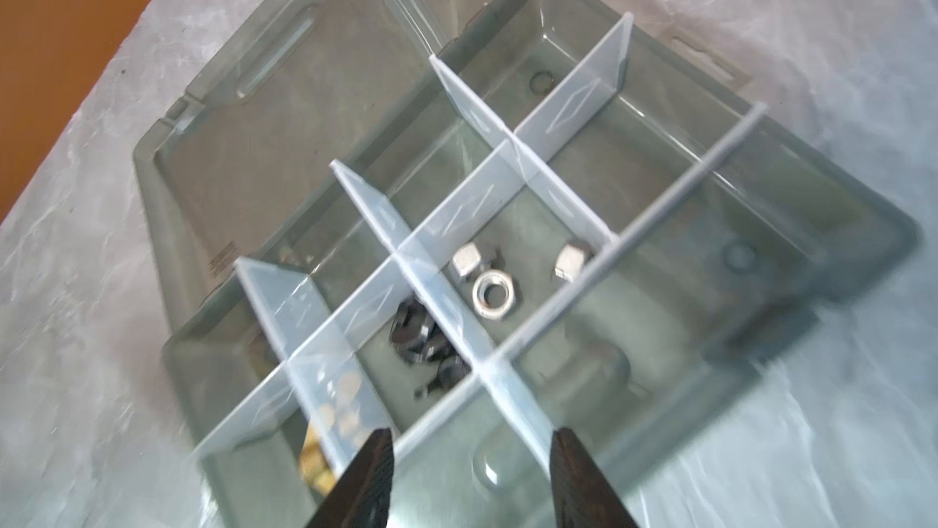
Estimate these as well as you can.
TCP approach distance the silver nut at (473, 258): 10.7 cm
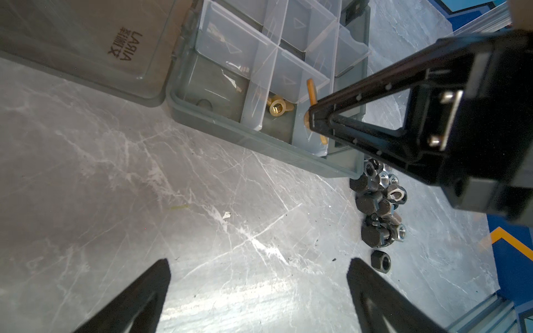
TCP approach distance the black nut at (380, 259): 10.7 cm
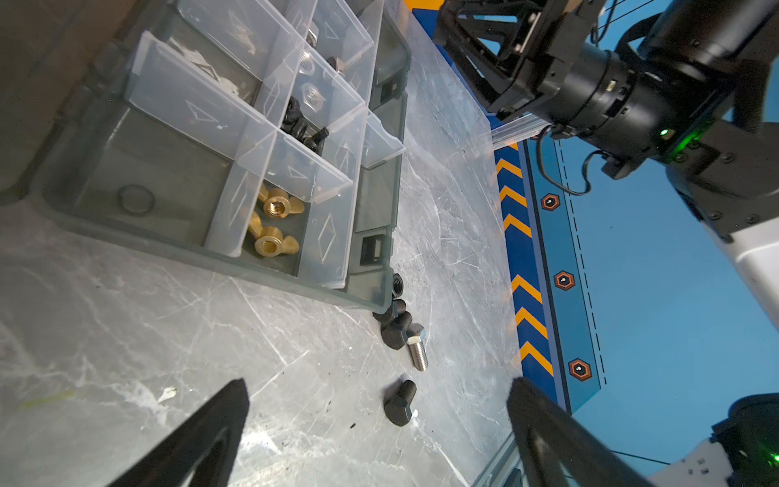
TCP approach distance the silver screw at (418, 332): 16.4 cm
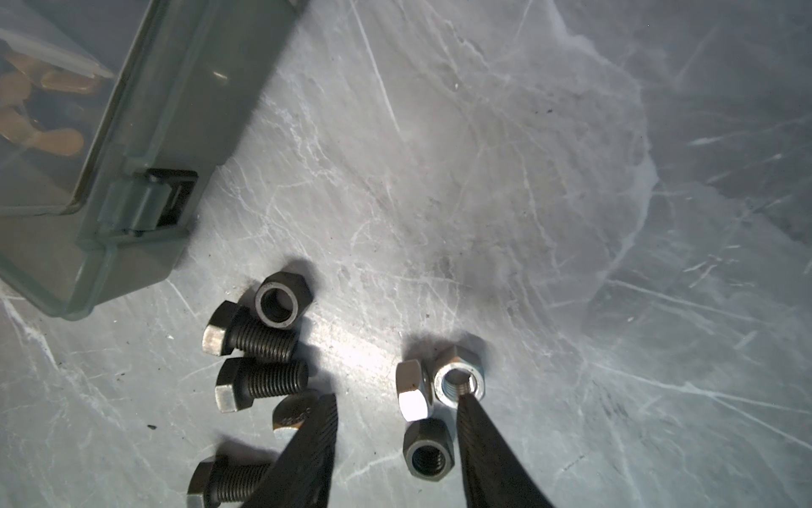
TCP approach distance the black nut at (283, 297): 6.2 cm
